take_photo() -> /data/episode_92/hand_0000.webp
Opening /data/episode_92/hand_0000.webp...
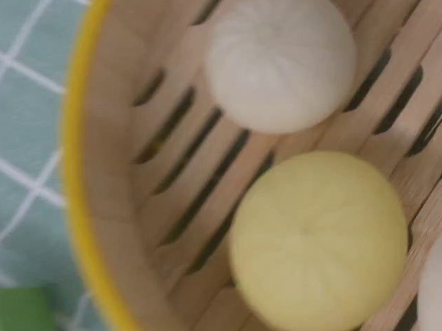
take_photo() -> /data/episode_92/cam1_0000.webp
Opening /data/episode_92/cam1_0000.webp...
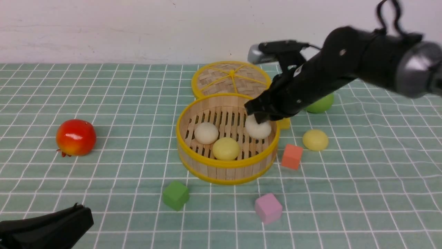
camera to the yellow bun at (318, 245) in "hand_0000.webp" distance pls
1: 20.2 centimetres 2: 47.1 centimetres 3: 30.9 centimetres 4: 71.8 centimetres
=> 1
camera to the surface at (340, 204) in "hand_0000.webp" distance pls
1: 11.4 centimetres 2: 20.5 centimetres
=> 2
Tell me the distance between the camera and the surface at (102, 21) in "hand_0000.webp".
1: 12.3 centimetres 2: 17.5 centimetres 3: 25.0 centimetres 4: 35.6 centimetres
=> 3
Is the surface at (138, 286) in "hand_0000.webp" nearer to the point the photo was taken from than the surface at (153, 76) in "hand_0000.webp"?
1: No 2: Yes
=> 2
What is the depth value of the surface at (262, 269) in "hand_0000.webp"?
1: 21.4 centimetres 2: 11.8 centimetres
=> 1
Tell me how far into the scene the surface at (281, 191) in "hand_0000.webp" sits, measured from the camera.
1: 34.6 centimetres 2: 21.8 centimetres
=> 2
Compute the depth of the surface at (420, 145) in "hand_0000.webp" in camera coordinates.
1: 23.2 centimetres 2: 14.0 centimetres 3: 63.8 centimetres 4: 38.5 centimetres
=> 1
